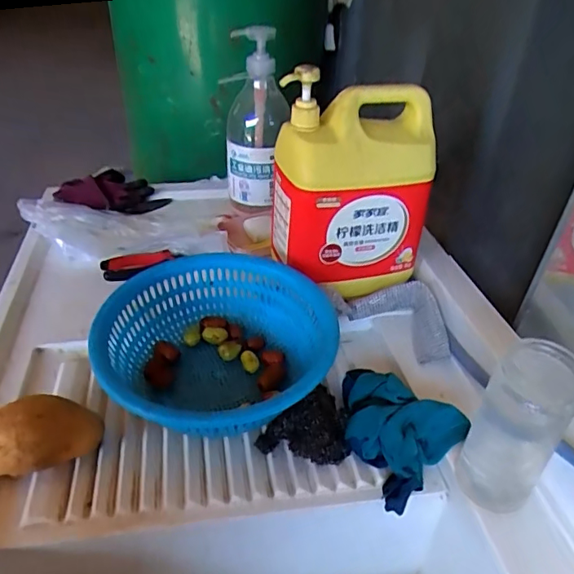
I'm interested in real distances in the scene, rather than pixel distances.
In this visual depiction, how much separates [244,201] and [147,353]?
1.218 feet

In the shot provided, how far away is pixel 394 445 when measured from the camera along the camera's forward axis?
0.526 metres

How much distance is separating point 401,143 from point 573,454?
388 millimetres

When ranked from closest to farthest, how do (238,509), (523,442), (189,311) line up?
1. (523,442)
2. (238,509)
3. (189,311)

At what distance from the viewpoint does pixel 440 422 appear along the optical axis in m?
0.543

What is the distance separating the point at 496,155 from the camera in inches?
30.19

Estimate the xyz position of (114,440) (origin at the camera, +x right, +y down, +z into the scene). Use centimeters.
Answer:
(-17.9, 15.9, 53.4)

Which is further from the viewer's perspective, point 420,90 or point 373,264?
point 373,264

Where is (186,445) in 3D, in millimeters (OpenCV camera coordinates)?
(-105, 165, 535)

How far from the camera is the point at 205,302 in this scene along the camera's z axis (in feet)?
2.264

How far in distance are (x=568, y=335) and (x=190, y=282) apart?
464mm

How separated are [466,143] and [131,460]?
73.1cm

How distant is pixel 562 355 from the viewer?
1.425ft

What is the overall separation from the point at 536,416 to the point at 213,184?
74.9 cm

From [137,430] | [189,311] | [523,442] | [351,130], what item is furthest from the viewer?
[189,311]

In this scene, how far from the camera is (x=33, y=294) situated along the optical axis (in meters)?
0.755

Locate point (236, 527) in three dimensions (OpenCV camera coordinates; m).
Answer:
(-0.048, 0.231, 0.494)

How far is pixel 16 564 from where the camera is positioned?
0.456 meters

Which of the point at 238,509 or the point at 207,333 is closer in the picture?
the point at 238,509

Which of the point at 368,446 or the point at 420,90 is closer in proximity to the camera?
the point at 368,446

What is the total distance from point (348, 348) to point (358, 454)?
0.182 meters

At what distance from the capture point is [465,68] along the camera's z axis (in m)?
0.858

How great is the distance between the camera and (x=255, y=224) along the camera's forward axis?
2.827 ft
